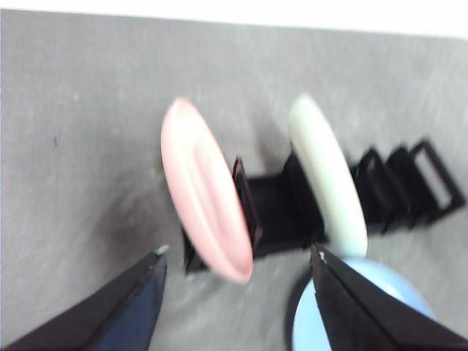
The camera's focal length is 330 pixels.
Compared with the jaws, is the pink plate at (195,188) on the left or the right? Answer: Left
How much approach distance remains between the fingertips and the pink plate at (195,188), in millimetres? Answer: About 159 millimetres
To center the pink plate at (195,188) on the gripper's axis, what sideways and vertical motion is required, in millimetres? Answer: 39 millimetres left; 39 millimetres down
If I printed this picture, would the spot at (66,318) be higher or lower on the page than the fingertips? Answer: Lower
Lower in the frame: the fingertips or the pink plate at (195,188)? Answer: The fingertips
